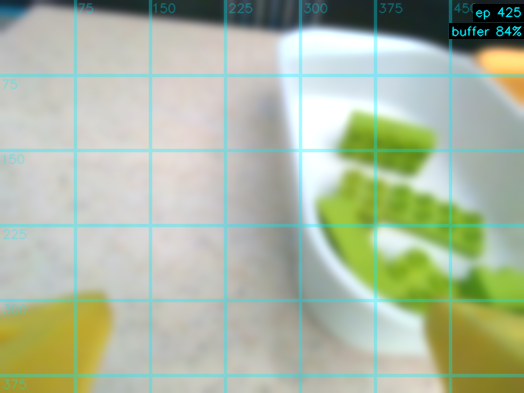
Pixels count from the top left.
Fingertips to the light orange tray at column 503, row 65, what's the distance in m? Around 0.327 m.
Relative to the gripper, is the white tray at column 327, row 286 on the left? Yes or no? No.
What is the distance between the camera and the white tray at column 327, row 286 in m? Around 0.122 m.
